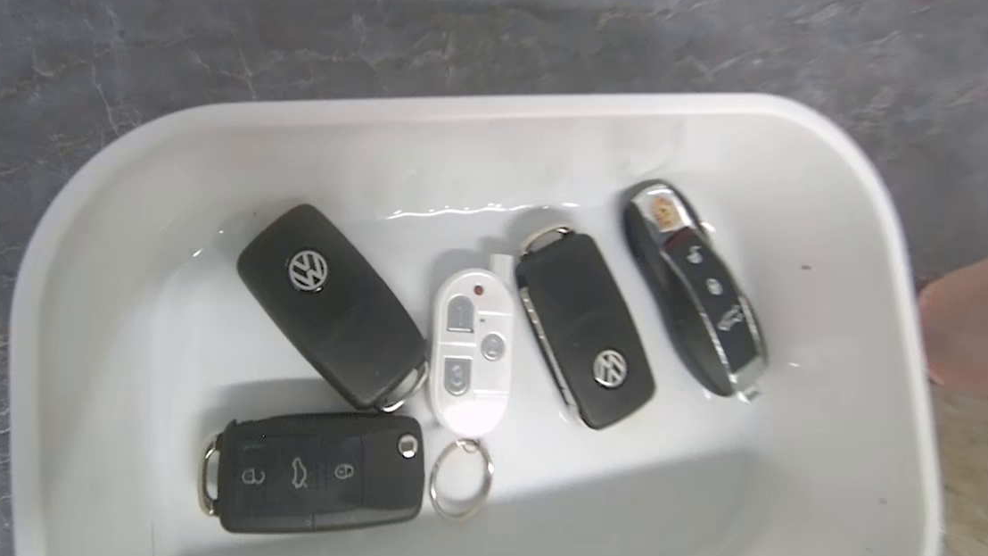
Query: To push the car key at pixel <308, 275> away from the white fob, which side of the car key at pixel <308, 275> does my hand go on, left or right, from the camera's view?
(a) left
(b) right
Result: b
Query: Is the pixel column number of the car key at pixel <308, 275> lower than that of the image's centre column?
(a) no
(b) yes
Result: b
